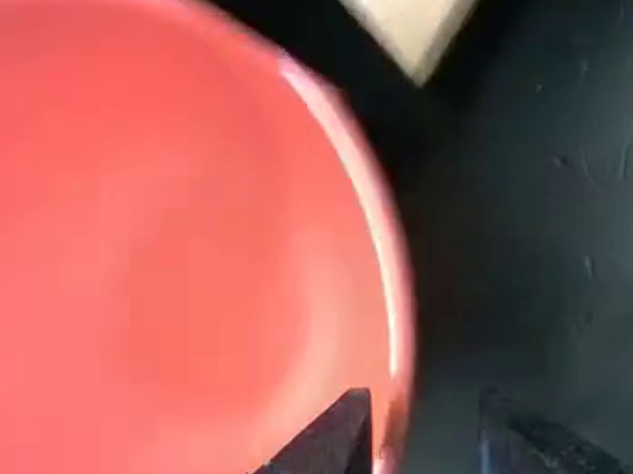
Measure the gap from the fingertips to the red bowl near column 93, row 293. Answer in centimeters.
around 12 cm

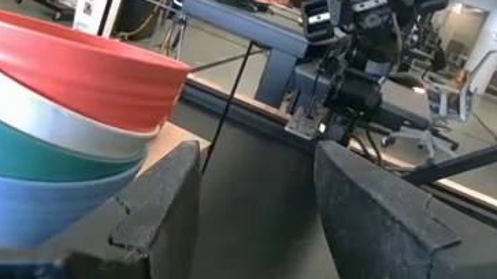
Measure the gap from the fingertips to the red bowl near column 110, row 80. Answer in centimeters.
around 13 cm

